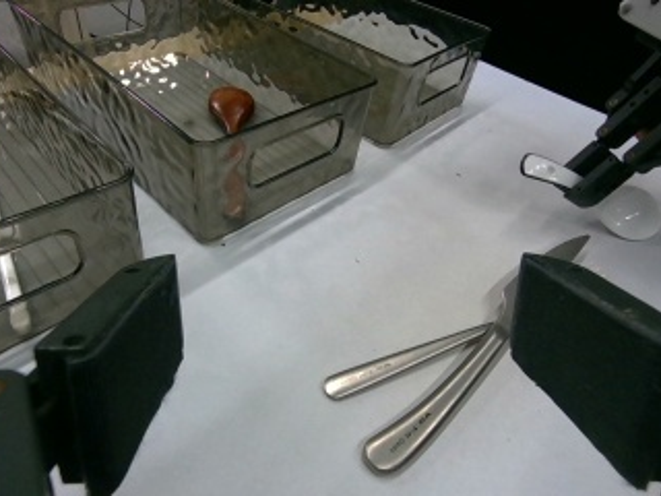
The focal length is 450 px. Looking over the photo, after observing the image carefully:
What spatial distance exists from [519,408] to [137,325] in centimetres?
22.5

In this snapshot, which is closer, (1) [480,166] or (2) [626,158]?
(2) [626,158]

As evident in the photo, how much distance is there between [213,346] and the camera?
0.24m

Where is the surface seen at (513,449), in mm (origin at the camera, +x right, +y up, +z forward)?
(90, -100, 225)

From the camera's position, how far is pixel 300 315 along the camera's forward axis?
26.0cm

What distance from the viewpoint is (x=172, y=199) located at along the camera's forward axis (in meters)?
0.28

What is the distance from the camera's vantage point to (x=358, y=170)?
1.219ft

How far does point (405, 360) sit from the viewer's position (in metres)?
0.25

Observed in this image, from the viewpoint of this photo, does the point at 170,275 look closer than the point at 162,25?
Yes

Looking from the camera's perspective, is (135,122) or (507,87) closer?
(135,122)

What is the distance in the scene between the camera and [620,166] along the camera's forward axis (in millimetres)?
314

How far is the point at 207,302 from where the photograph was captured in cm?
25.6

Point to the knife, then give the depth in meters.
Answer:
[453,387], 0.242 meters

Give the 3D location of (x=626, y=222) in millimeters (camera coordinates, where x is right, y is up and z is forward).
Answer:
(238, 21, 368)

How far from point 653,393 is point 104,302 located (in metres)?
0.09

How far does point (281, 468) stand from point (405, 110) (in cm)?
29.7

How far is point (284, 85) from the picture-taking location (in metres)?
0.39
